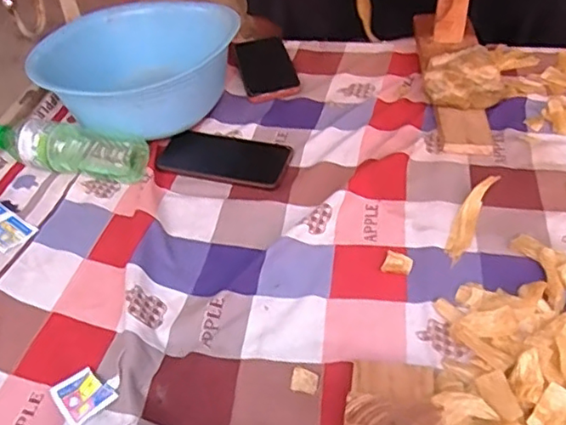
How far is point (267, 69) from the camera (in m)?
0.902
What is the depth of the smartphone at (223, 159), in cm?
76.5
